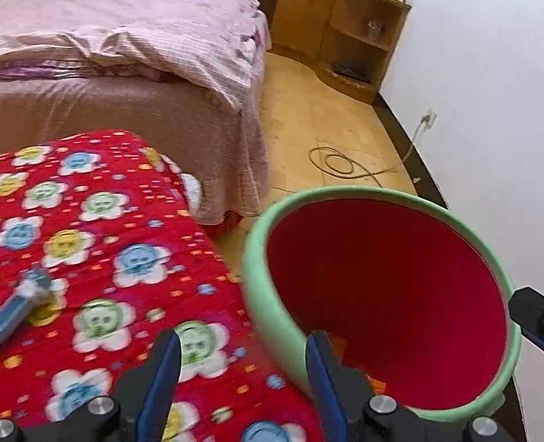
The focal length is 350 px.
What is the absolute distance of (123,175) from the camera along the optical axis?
0.967 feet

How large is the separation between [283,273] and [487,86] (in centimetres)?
132.3

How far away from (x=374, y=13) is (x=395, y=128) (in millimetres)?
1018

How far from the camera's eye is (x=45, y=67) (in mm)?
688

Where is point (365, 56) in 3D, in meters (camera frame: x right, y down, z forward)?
(0.717, -1.253, 2.386)

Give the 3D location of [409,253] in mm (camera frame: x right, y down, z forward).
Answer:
(151, 33, 360)

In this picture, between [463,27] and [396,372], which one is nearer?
[396,372]

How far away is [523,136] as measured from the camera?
0.938 metres

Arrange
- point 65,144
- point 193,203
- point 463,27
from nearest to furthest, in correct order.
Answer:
1. point 65,144
2. point 193,203
3. point 463,27

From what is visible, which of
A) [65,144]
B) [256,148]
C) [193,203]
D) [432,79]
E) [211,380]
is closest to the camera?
[211,380]

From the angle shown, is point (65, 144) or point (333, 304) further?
point (333, 304)

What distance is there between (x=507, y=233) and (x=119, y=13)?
62.05 inches

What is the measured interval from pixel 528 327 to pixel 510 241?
104.6 cm

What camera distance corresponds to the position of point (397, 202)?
347mm

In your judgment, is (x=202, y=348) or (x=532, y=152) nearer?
(x=202, y=348)

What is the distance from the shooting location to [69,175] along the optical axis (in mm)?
280

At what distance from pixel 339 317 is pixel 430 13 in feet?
6.434

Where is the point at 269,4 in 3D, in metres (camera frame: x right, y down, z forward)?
(0.012, -1.878, 2.624)

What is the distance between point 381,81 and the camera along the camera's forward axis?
88.99 inches

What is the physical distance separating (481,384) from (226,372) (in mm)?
207

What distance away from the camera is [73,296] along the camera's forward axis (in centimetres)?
19.3

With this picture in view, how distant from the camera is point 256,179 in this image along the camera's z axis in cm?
86.1

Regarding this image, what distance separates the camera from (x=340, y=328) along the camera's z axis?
43.0cm
